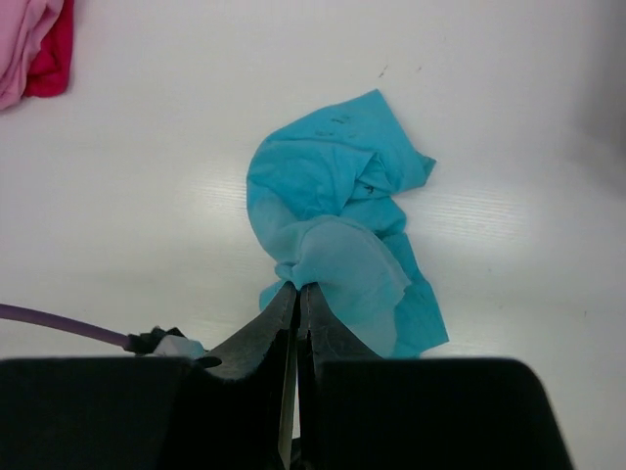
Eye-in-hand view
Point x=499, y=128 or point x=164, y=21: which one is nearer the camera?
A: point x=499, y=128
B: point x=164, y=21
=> A
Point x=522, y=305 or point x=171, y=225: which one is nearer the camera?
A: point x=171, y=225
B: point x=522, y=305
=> B
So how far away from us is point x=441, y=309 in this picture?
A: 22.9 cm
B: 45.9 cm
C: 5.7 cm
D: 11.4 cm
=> B
